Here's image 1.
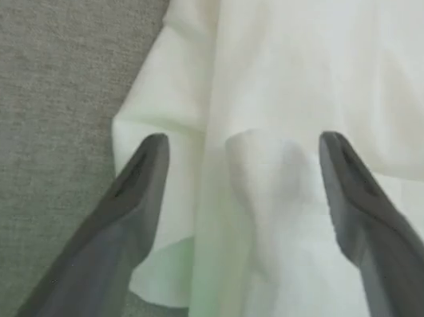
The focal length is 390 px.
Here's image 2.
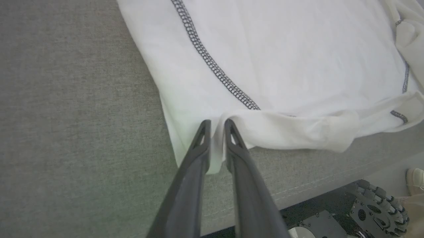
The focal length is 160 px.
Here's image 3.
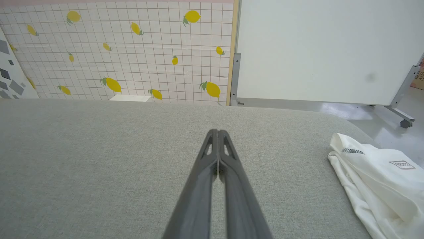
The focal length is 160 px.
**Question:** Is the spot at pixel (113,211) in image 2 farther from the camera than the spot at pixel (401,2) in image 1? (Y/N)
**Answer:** N

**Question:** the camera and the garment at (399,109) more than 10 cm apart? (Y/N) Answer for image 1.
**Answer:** Y

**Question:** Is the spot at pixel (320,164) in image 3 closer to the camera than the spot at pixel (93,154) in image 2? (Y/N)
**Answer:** N

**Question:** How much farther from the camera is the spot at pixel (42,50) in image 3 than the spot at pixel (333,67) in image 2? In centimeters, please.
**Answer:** 67.4

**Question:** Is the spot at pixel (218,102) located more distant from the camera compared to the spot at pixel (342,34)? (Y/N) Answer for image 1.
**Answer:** N

